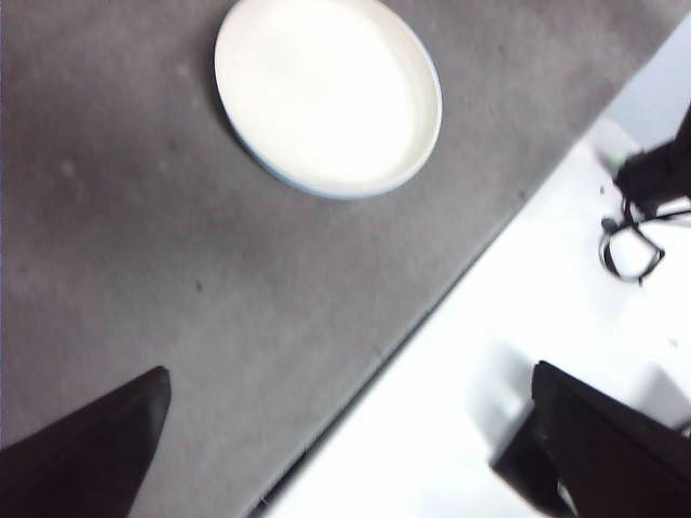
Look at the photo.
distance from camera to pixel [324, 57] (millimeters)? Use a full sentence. Along the camera's viewing axis, pixel [324, 57] is 451 mm out.
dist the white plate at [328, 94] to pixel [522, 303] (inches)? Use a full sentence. The distance of the white plate at [328, 94] from pixel [522, 303] is about 10 in.
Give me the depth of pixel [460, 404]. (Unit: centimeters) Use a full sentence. Looking through the camera, pixel [460, 404] is about 43 cm away.
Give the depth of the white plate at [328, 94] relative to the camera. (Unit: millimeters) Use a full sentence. Seen from the camera, the white plate at [328, 94] lies at a depth of 445 mm.
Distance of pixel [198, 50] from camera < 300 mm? No
